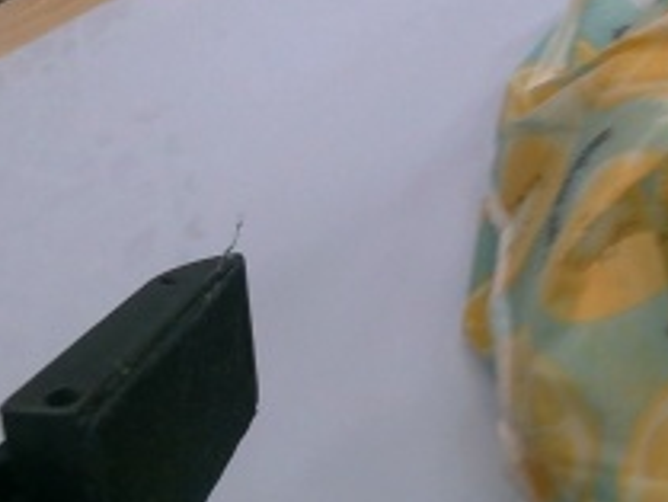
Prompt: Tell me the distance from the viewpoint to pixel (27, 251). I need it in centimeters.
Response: Depth: 28.9 cm.

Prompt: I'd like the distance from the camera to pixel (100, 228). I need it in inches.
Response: I'd say 11.2 in.

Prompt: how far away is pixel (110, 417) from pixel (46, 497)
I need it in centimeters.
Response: They're about 0.9 cm apart.

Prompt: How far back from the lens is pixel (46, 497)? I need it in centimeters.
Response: I'd estimate 6.9 cm.

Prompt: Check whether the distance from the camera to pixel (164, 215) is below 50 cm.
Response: Yes

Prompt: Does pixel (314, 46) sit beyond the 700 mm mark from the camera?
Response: No

